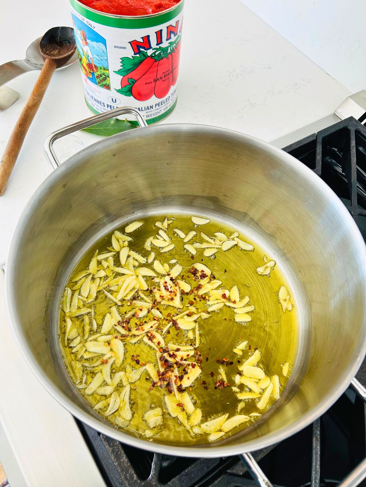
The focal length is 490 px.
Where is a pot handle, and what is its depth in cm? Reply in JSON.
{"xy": [84, 125], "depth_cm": 50.5}
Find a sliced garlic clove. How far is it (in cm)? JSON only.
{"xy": [125, 404], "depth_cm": 48.9}
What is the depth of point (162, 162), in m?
0.574
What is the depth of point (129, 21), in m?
0.467
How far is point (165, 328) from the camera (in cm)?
53.7
